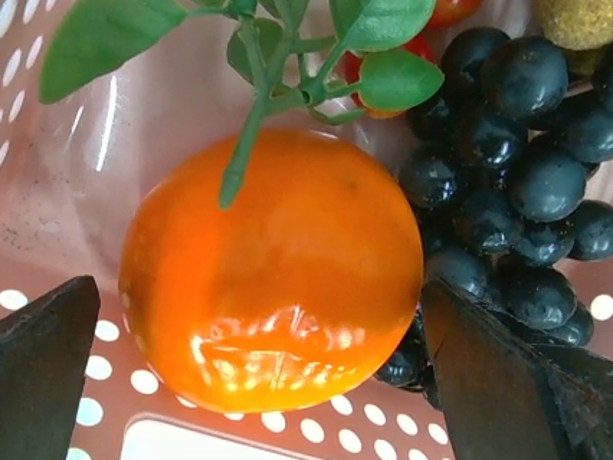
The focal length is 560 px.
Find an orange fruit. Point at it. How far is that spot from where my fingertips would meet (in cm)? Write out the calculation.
Where the fingertips would meet: pixel (261, 294), depth ≈ 14.9 cm
Orange fruit: pixel (268, 304), depth ≈ 13.1 cm
Ahead = object depth − fingertip depth = 13.1 − 14.9 = -1.8 cm
Right of the fingertips ≈ 0.2 cm
Down from the fingertips ≈ 0.0 cm
Distance = √(ahead² + right² + down²) = √((-1.8)² + 0.2² + 0.0²) = 1.8 cm
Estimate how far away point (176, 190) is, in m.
0.14
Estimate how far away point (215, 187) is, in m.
0.14
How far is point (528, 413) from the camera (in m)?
0.09
